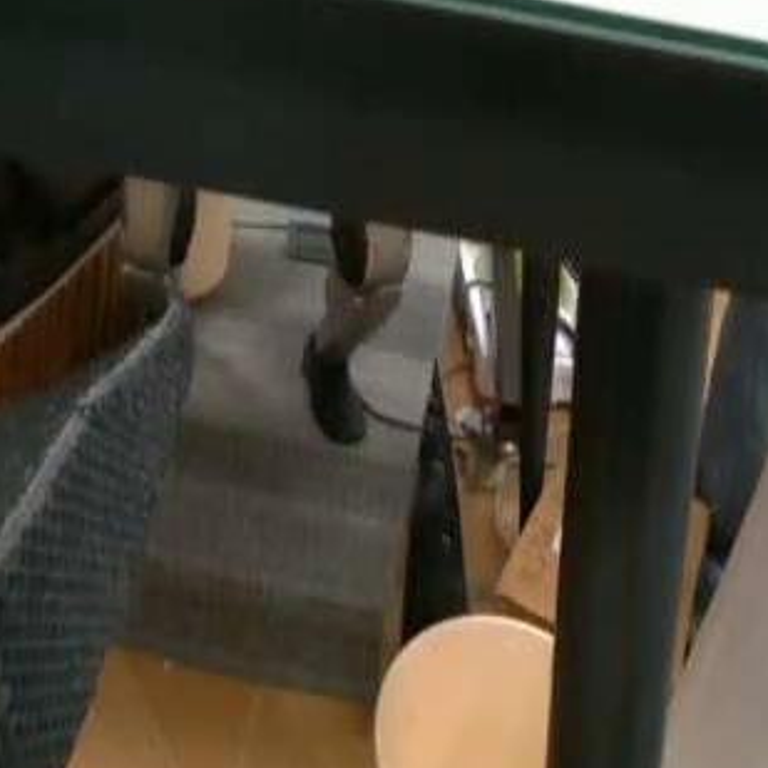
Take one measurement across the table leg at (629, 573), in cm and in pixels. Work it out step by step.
True size: about 4.4 cm
Edge pixels: (560, 568), (679, 577)
Size in the image = sqrt((679 - 560)^2 + (577 - 568)^2) = 119 px
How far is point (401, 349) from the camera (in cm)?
146.1
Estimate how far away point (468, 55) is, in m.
0.168
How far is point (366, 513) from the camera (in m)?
1.122
